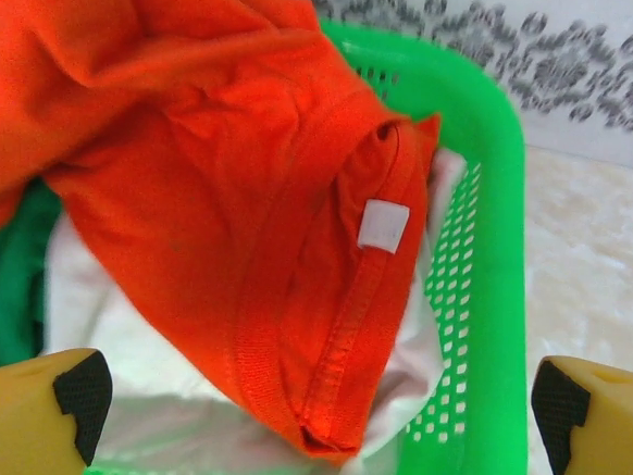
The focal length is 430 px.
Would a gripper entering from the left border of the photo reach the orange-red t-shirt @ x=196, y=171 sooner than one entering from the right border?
yes
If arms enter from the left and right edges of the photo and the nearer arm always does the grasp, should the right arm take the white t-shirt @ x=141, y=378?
no
